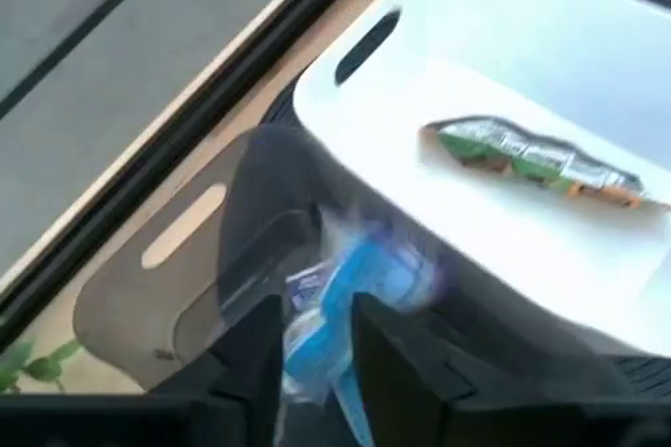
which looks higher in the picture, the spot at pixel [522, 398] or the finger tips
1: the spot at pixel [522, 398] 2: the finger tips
2
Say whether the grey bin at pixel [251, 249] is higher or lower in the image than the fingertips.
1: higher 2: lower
1
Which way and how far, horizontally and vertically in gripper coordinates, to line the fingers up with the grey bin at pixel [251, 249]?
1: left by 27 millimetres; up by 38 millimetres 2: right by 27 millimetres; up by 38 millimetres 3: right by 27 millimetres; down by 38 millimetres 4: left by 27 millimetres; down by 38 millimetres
4
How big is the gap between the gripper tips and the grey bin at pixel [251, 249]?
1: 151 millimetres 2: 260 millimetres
1
